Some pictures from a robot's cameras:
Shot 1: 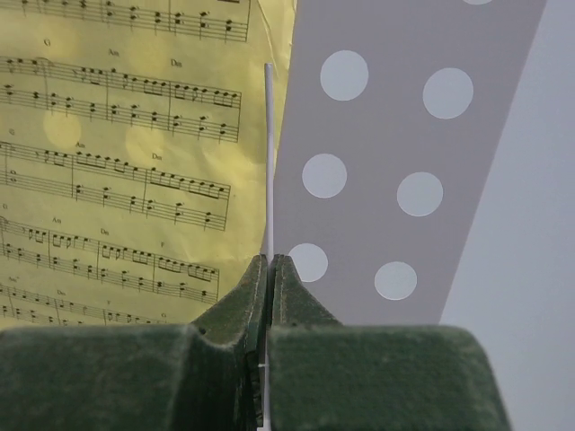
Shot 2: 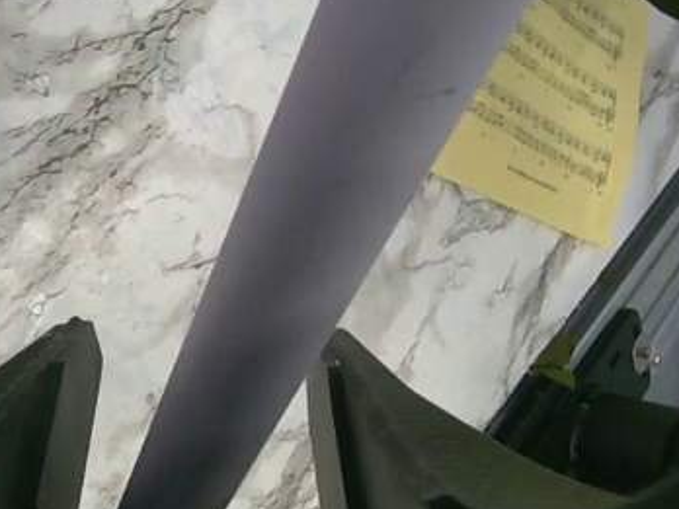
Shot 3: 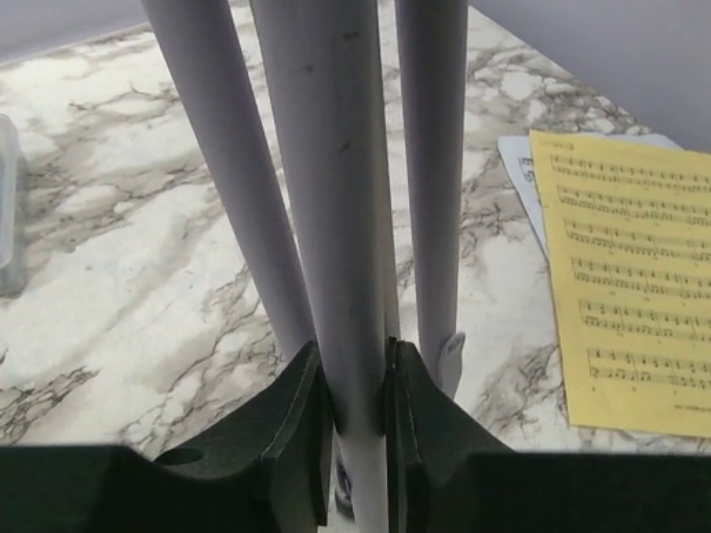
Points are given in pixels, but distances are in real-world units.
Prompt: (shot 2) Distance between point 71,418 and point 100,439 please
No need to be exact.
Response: Just about 0.14 metres.

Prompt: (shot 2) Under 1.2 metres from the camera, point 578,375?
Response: Yes.

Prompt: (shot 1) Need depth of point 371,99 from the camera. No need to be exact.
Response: Depth: 0.15 metres.

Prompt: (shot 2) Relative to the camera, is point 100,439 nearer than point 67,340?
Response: No.

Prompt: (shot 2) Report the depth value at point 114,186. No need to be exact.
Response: It's 0.25 metres away.

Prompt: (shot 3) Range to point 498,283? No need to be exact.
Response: Close to 0.41 metres.

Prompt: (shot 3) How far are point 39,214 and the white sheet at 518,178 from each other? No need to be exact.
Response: About 0.39 metres.

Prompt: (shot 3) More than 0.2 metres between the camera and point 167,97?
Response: Yes.

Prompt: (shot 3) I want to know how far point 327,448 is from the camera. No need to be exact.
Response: Maybe 0.13 metres.

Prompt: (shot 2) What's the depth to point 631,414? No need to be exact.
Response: Looks like 0.48 metres.

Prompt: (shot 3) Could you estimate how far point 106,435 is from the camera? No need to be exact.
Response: The depth is 0.32 metres.

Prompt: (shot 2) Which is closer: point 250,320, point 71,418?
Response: Point 250,320.

